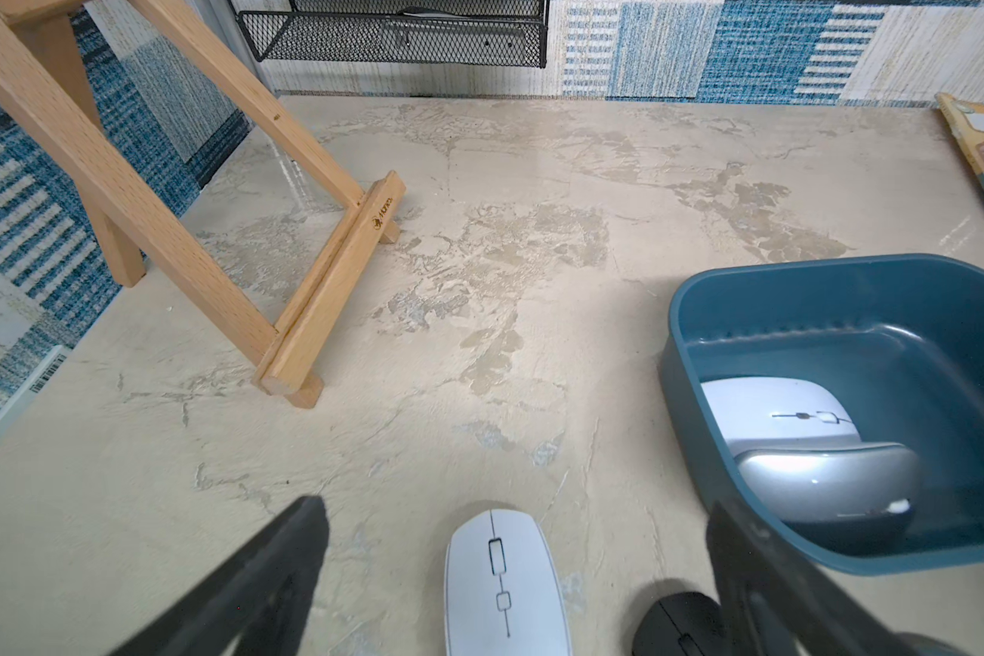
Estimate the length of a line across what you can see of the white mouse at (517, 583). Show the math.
Real span ≈ 5.5 cm
Edges: (444, 583), (558, 583)
Span in the image = 558 - 444 = 114 px
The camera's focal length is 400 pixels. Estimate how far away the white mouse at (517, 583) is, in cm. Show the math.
Depth = focal length * real span / span in the image = 400 * 5.5 / 114 = 19.3 cm
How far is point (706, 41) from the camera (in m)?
0.517
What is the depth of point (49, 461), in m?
0.249
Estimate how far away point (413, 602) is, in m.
0.207
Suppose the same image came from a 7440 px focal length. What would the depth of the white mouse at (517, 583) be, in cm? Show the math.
Depth = focal length * real span / span in the image = 7440 * 5.5 / 114 = 358.9 cm
